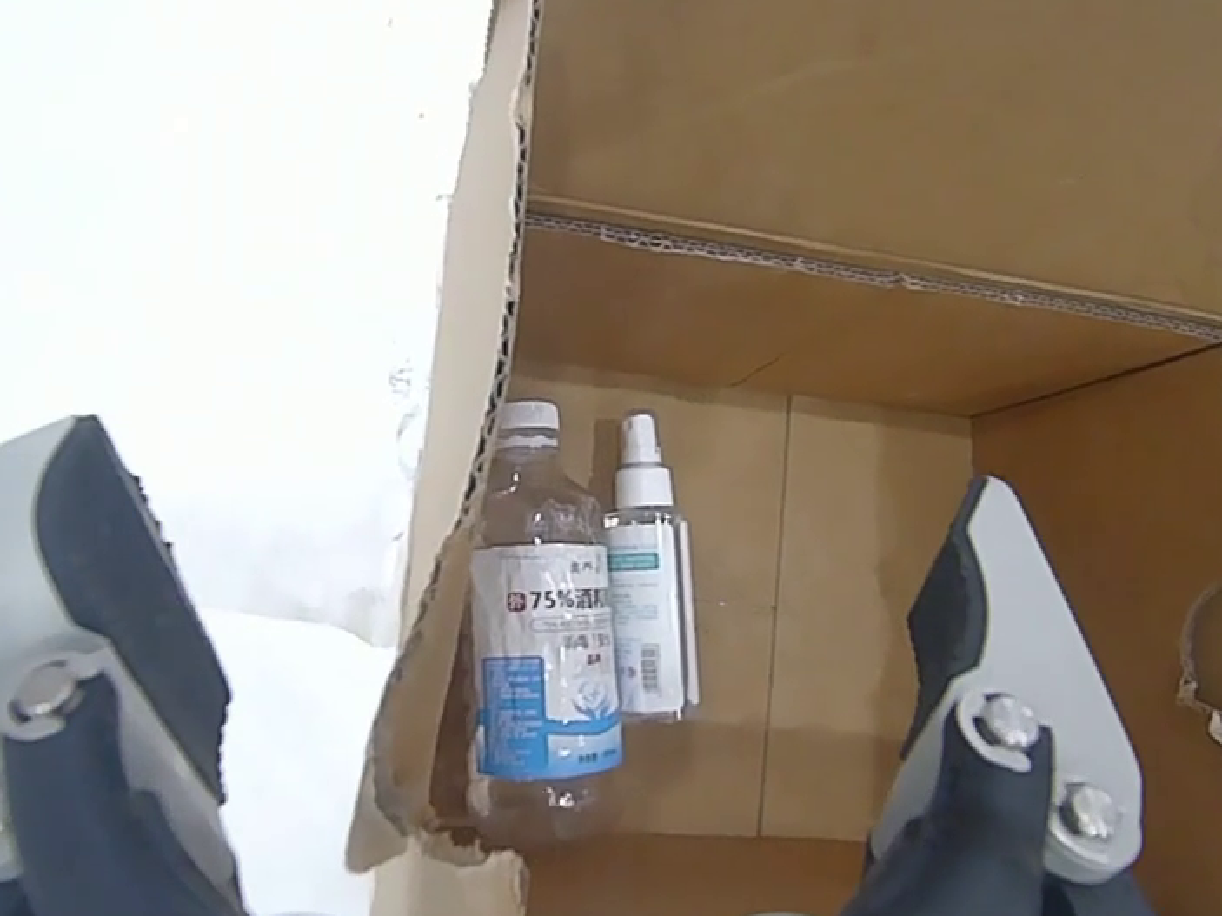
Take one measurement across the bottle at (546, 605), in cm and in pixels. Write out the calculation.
True span ≈ 18.4 cm
Opposite edges: (545, 844), (548, 402)
Span in pixels = √((548 − 545)² + (844 − 402)²) = 442 px
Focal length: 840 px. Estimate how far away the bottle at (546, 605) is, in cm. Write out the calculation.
Depth = focal length × true span / span in pixels = 840 × 18.4 / 442 = 35.0 cm
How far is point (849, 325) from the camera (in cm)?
33.2
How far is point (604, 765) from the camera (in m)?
0.335
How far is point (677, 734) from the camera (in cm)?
40.1
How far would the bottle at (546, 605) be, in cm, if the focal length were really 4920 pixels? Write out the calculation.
Depth = focal length × true span / span in pixels = 4920 × 18.4 / 442 = 204.8 cm
